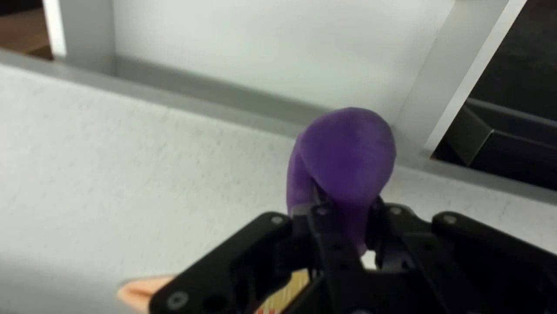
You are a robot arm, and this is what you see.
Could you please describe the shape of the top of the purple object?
Its top is rounded and bulging.
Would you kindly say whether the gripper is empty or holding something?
The gripper appears to be holding a purple object.
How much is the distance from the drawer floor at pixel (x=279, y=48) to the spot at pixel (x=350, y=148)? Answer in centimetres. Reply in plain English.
The direct distance between the drawer floor at pixel (x=279, y=48) and the spot at pixel (x=350, y=148) works out to 27.5 cm.
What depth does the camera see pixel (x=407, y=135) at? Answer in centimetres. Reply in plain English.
Looking through the camera, pixel (x=407, y=135) is about 37.4 cm away.
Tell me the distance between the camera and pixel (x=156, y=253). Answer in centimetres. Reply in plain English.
Pixel (x=156, y=253) is at a depth of 35.6 cm.
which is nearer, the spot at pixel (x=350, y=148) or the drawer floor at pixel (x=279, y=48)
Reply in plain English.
Between the spot at pixel (x=350, y=148) and the drawer floor at pixel (x=279, y=48), the one that comes first in depth is the spot at pixel (x=350, y=148).
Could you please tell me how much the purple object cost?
Sorry, I can't tell its price.
